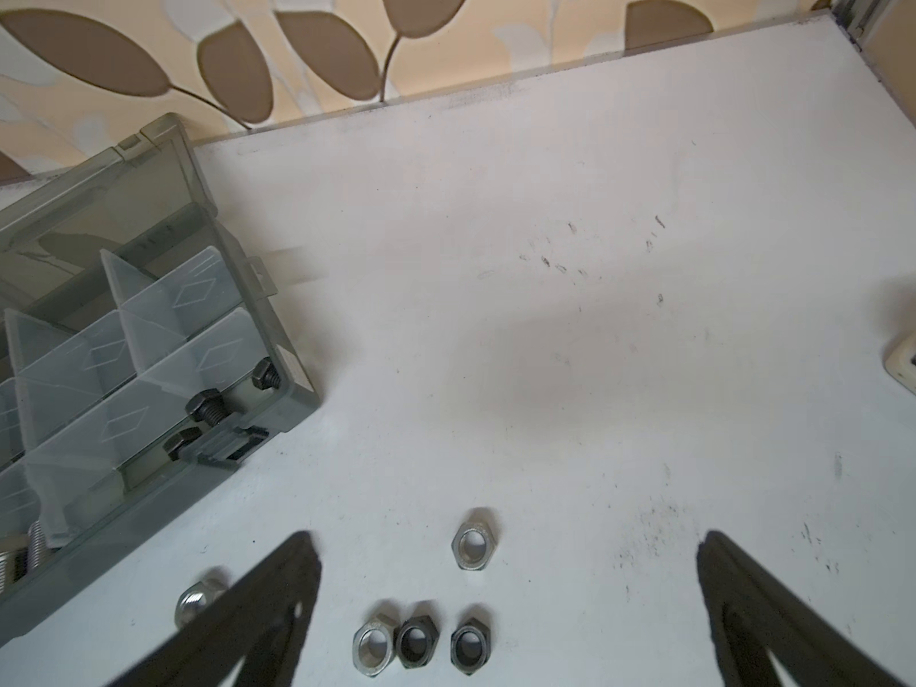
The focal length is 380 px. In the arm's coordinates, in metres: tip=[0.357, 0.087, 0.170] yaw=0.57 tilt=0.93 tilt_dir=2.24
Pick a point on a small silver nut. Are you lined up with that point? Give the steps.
Small silver nut: pixel (374, 640)
Spot straight below the gripper: (538, 548)
Error right in the image ≈ -0.098 m
Error up in the image ≈ -0.047 m
Image right, in the arm's axes = (cos(yaw), sin(yaw)) = (cos(0.57), sin(0.57)) = (0.842, 0.540)
Image up, in the arm's axes = (-sin(yaw), cos(yaw)) = (-0.540, 0.842)
Move = error right × image right + error up × image up = -0.098 × (0.842, 0.540) + (-0.047) × (-0.540, 0.842) = (-0.057, -0.092) m
Target = tip + move = (0.357, 0.087) + (-0.057, -0.092) = (0.300, -0.005) m
Distance to move = √((-0.057)² + (-0.092)²) = 0.108 m
Lined up (within 0.02 m)? 0.108 ≥ 0.02, so no
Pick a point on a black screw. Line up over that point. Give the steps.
Black screw: pixel (206, 409)
Spot straight below the gripper: (538, 548)
Error right in the image ≈ -0.242 m
Error up in the image ≈ 0.082 m
Image right, in the arm's axes = (cos(yaw), sin(yaw)) = (cos(0.57), sin(0.57)) = (0.842, 0.540)
Image up, in the arm's axes = (-sin(yaw), cos(yaw)) = (-0.540, 0.842)
Move = error right × image right + error up × image up = -0.242 × (0.842, 0.540) + 0.082 × (-0.540, 0.842) = (-0.248, -0.062) m
Target = tip + move = (0.357, 0.087) + (-0.248, -0.062) = (0.109, 0.025) m
Distance to move = √((-0.248)² + (-0.062)²) = 0.256 m
Already lined up (within 0.02 m)? 0.256 ≥ 0.02, so no
